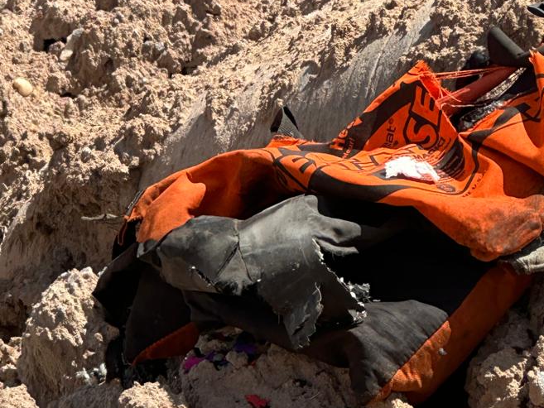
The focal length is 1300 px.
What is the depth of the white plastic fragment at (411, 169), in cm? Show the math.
Endpoints: (383, 170), (439, 176)
Real span ~ 12.7 cm
Span in pixels = sqrt((439 - 383)**2 + (176 - 170)**2) = 56 px
Distance = focal length * real span / span in pixels = 1300 * 12.7 / 56 = 294.8 cm
